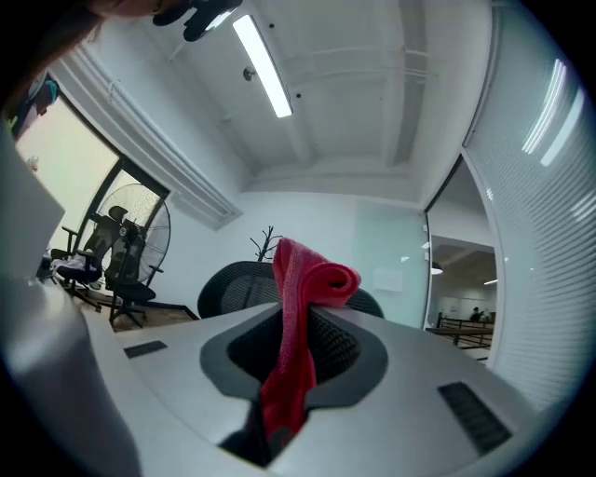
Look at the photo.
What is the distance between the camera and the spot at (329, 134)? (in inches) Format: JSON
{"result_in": 81.5}

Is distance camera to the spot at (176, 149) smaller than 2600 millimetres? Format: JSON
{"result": true}

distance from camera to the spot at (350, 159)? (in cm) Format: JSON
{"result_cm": 230.6}

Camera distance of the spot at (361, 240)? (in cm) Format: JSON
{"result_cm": 156.5}

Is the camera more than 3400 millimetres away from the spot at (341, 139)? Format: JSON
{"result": false}

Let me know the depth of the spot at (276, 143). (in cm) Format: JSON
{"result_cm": 239.4}

